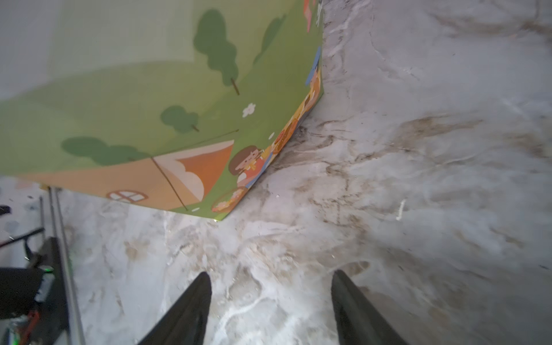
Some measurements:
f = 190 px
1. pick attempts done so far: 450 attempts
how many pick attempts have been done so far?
450 attempts
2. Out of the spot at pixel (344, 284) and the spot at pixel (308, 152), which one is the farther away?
the spot at pixel (308, 152)
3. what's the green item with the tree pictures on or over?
the green item with the tree pictures is on or just over a pale surface with brownish veins.
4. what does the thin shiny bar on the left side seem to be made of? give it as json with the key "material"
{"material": "metal"}
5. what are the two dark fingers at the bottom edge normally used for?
they're used for gripping and picking things up.
